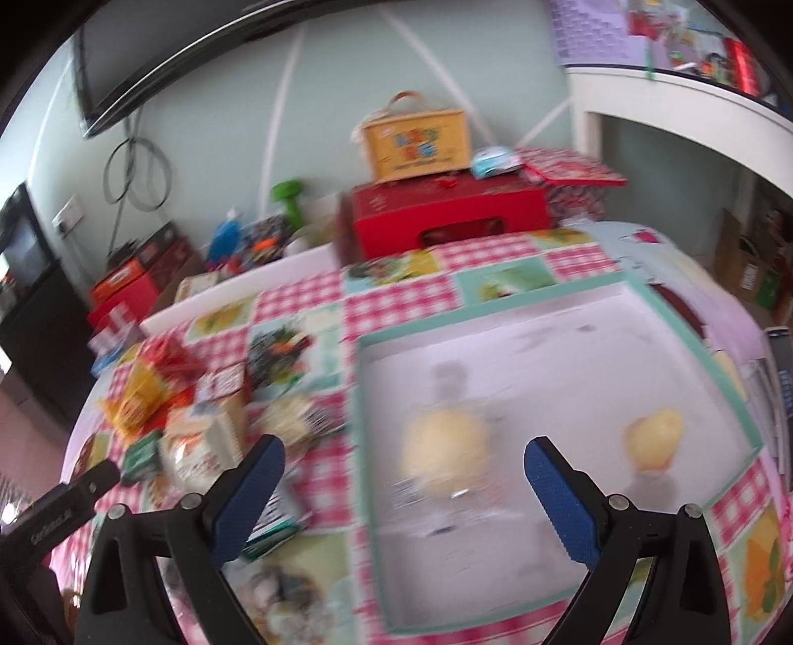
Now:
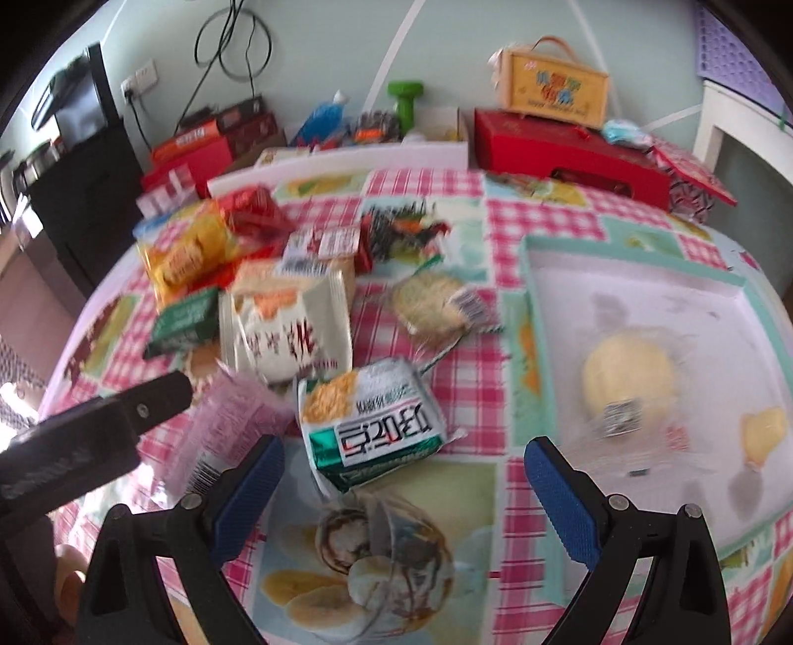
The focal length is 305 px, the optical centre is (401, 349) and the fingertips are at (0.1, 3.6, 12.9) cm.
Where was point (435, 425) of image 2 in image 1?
[287, 513]
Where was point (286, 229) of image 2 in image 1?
[200, 368]
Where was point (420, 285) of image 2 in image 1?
[281, 407]
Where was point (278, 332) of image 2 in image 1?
[196, 461]
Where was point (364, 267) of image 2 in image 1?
[249, 397]
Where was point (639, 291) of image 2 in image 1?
[486, 343]
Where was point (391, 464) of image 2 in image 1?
[269, 540]
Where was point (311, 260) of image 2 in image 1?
[210, 401]
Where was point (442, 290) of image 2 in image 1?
[295, 408]
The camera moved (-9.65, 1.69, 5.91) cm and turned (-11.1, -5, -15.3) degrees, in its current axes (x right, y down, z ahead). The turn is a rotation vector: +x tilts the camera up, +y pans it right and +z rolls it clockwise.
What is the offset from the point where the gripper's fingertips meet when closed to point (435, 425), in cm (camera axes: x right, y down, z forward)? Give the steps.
Match in image 1: (287, 513)
Lens distortion: too large to triangulate
Depth ≈ 13.4 cm
Right of the camera = (x - centre x) · depth / focal length = (435 - 401) · 13.4 / 305 = 1.5 cm
Down from the camera = (y - centre y) · depth / focal length = (425 - 349) · 13.4 / 305 = 3.3 cm
Offset = (right, down, depth) - fingertips = (1.5, 3.3, 13.4) - (0.1, 3.6, 12.9) = (1.4, -0.3, 0.5) cm
If I closed now, would that point be between the fingertips? maybe
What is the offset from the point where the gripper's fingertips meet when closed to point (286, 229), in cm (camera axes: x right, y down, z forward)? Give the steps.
Match in image 1: (200, 368)
Lens distortion: too large to triangulate
Depth ≈ 26.7 cm
Right of the camera ≈ -11.3 cm
Down from the camera ≈ -11.7 cm
Offset = (right, down, depth) - fingertips = (-11.3, -11.7, 26.7) - (0.1, 3.6, 12.9) = (-11.4, -15.3, 13.8) cm
If I closed now, would that point be between the fingertips? no
